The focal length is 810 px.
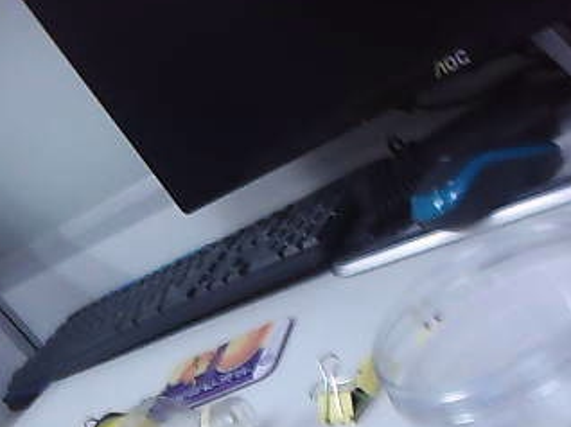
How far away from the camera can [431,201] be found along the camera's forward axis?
500mm

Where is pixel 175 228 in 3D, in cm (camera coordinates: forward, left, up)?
(83.7, 11.3, -1.6)

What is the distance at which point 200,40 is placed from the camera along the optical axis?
581 millimetres

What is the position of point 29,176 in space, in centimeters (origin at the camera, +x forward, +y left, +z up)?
(90.7, 28.3, 4.0)

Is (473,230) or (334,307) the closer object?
(473,230)

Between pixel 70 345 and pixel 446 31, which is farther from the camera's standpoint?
pixel 70 345

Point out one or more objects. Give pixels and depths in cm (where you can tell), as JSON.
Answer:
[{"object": "round transparent plastic box", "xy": [546, 374]}, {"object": "keyboard", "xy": [185, 291], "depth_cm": 70.3}, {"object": "blue mouse", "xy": [482, 173], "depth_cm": 49.2}]

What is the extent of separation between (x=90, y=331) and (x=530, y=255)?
1.862ft

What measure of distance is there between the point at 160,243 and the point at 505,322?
1.849 ft

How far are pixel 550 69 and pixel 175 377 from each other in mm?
347

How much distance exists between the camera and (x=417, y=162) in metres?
0.59

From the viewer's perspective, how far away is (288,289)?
0.63m

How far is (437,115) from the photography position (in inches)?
25.11

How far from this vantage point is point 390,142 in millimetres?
633

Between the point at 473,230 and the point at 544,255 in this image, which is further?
the point at 473,230

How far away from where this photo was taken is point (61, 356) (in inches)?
31.34

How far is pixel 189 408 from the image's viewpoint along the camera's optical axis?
54.9 cm

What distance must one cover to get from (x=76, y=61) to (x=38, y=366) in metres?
0.34
